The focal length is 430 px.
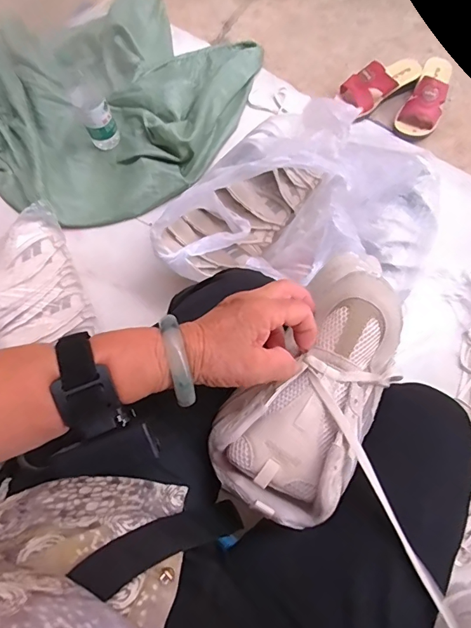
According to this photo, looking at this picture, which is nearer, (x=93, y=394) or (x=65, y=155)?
(x=93, y=394)

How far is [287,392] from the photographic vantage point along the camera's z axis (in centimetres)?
35.1

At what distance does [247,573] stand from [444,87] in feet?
3.39

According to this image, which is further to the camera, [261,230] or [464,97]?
[464,97]

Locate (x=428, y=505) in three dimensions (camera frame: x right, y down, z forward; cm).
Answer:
(16.9, 16.8, 38.0)

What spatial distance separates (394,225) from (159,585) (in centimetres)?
59.4

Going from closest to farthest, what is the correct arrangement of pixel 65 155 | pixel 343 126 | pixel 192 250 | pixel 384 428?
pixel 384 428 → pixel 343 126 → pixel 192 250 → pixel 65 155

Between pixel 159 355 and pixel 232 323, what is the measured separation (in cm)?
5.4

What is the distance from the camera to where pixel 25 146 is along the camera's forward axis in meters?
0.90

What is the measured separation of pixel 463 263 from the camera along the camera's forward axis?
85.7 cm

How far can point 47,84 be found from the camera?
94.5cm

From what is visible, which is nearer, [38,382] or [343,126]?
[38,382]

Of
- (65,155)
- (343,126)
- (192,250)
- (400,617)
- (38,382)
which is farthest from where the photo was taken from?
(65,155)

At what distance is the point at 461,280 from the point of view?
843 millimetres

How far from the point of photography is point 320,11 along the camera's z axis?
3.608 feet

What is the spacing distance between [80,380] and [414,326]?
0.69 m

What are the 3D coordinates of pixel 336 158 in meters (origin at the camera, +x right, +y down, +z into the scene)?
(0.127, -0.196, 0.543)

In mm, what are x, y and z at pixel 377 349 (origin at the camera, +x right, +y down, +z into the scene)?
(118, 29, 358)

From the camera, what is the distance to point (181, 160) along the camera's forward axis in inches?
35.73

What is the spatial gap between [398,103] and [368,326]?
86.5cm

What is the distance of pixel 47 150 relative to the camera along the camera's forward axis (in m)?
0.96

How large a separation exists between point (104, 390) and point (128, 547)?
10.9 cm

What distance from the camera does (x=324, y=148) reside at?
553 millimetres
